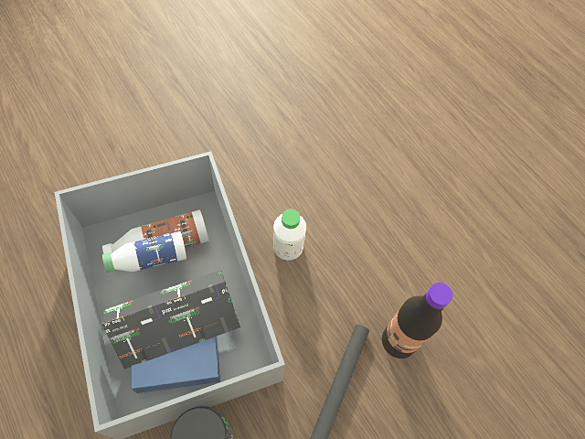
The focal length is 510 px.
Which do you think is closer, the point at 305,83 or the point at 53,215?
the point at 53,215

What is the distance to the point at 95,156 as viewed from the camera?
0.996 metres

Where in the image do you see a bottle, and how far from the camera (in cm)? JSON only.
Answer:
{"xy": [289, 235], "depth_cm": 83.8}

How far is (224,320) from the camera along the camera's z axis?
78.5 cm

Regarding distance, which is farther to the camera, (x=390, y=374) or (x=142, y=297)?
(x=390, y=374)

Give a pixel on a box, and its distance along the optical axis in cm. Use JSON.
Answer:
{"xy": [170, 319], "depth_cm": 75.9}

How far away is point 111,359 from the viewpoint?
2.668 feet

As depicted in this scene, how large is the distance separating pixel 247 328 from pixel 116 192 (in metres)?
0.320

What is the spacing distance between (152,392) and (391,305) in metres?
0.418

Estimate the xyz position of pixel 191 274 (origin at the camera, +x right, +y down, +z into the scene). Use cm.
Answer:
(-17.6, 9.6, 88.7)

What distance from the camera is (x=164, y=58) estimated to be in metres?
1.125

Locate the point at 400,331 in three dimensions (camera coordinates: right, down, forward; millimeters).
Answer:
(159, 164, 746)

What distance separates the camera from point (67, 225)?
2.655ft

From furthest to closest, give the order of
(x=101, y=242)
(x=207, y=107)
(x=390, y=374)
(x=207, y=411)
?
(x=207, y=107)
(x=101, y=242)
(x=390, y=374)
(x=207, y=411)

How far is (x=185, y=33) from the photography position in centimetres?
116.5

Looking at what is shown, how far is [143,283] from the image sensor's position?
34.46 inches

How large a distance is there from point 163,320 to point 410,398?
16.02 inches

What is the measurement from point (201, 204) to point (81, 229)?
8.51 inches

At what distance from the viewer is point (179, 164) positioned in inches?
33.84
